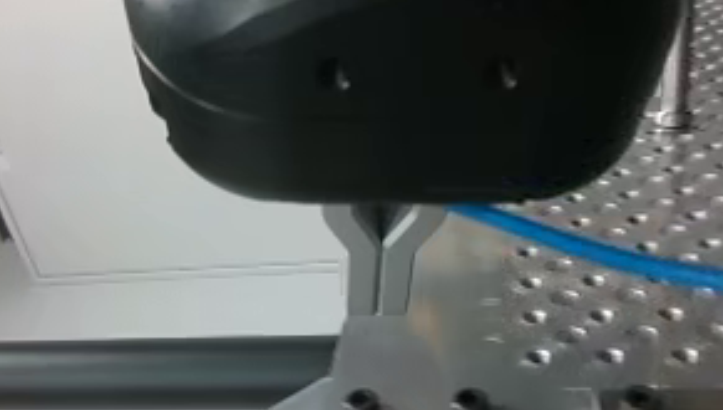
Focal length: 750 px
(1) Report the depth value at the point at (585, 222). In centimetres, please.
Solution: The point at (585, 222) sits about 29.4 centimetres away.
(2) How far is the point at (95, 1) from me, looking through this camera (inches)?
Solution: Roughly 52.8 inches.
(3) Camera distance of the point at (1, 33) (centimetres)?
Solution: It's roughly 139.7 centimetres from the lens.
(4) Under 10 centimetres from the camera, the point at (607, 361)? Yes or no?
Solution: no
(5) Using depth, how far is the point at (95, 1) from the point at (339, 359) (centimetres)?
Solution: Estimated: 126.5 centimetres.
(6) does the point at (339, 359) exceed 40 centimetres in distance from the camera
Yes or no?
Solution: no
